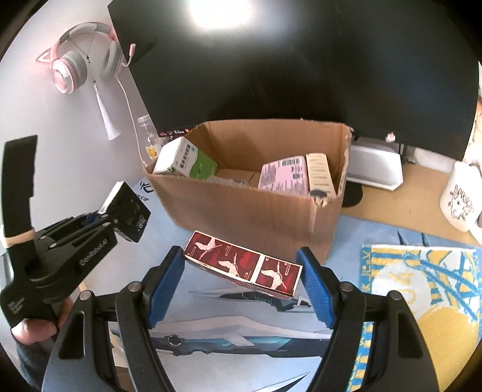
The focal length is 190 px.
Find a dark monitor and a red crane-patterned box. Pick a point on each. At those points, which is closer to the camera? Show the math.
Dark monitor: at (283, 72), depth ≈ 19.7 cm
Red crane-patterned box: at (250, 268), depth ≈ 10.2 cm
Comparison: 10.2 < 19.7
Answer: red crane-patterned box
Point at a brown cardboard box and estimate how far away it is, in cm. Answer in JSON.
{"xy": [267, 222], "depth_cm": 15.8}
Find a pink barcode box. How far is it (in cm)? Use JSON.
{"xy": [283, 176], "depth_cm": 23.1}
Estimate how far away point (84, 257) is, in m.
0.088
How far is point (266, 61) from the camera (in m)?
0.191
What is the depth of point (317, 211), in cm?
12.1
